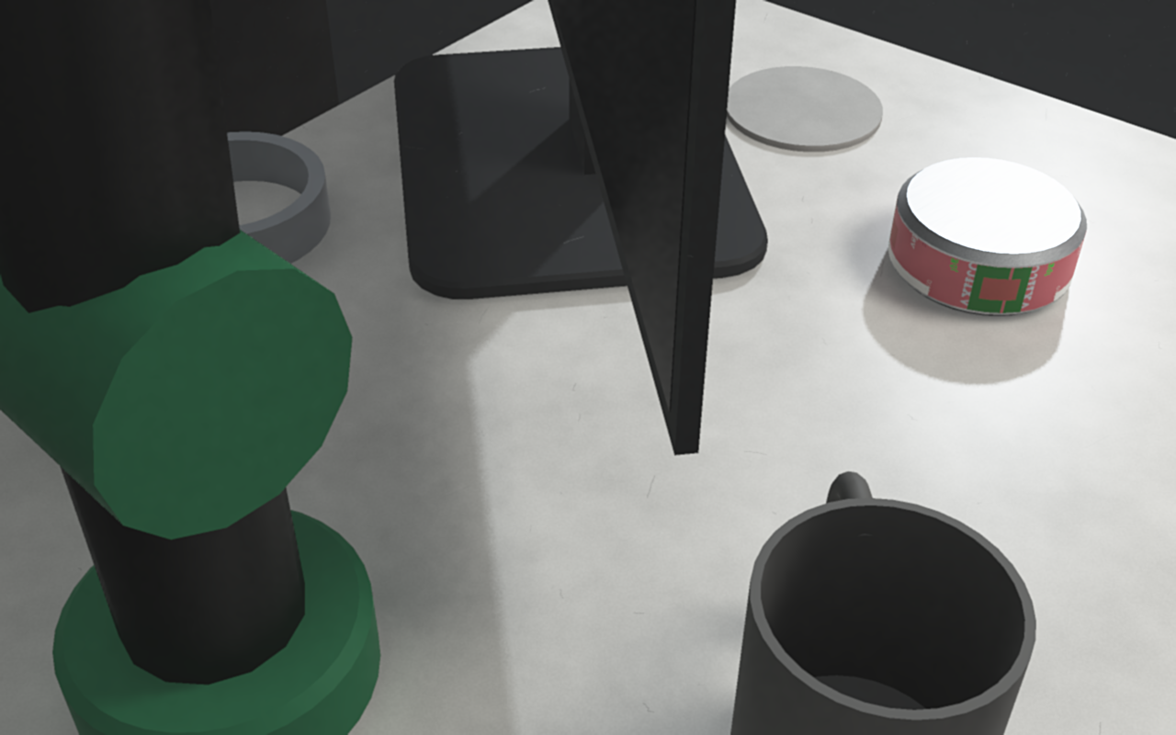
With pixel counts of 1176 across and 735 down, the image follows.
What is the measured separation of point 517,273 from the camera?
2.036ft

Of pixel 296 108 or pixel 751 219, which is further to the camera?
pixel 296 108

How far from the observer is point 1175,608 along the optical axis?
48.9 cm

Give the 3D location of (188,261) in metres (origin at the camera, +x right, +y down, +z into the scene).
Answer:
(-0.096, -0.025, 0.327)

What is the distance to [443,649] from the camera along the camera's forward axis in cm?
47.3

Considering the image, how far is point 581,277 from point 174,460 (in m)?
0.307

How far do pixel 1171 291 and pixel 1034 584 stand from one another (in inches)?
8.09

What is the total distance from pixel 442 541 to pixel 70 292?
217 millimetres

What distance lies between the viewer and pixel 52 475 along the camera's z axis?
53.5 centimetres

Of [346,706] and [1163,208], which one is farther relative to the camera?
[1163,208]

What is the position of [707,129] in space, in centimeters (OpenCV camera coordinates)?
(3.2, -6.3, 36.4)

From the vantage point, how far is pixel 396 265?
2.105 feet

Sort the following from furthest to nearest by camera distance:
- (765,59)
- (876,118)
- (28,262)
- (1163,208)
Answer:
(765,59) > (876,118) > (1163,208) > (28,262)

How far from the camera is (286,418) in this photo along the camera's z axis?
0.361 metres

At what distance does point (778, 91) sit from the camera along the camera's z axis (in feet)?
2.493

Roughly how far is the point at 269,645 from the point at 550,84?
1.365 feet

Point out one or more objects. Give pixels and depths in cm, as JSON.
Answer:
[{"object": "can", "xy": [987, 236], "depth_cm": 60.2}, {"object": "mug", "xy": [881, 624], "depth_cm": 44.0}]

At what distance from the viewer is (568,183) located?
677 millimetres
